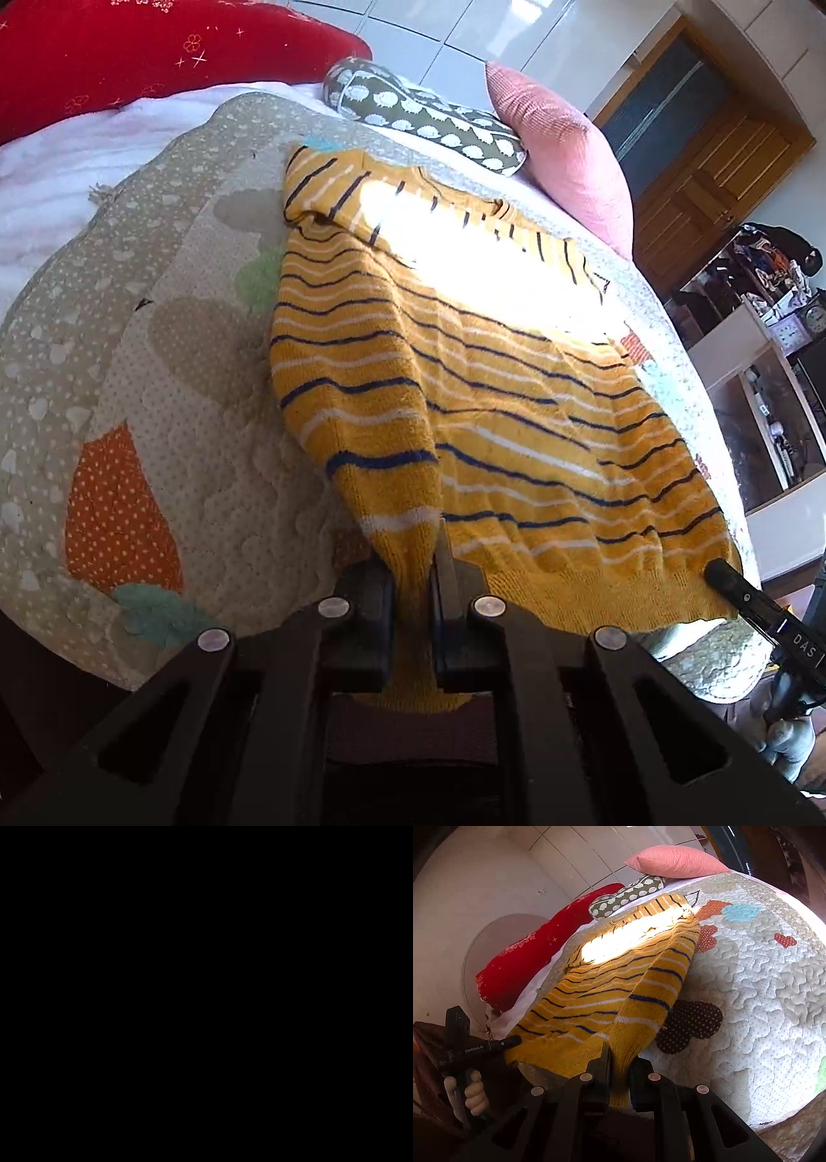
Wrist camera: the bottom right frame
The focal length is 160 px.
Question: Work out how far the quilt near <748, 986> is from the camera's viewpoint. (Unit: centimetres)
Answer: The depth is 13 centimetres.

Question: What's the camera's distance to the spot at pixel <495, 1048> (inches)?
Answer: Depth: 8 inches.

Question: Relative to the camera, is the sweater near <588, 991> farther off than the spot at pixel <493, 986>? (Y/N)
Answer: N

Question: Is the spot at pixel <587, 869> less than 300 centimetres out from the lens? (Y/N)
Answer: Y

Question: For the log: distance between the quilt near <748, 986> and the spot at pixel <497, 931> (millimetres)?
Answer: Roughly 1965 millimetres in a straight line.

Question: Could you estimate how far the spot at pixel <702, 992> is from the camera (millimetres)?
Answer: Around 175 millimetres.

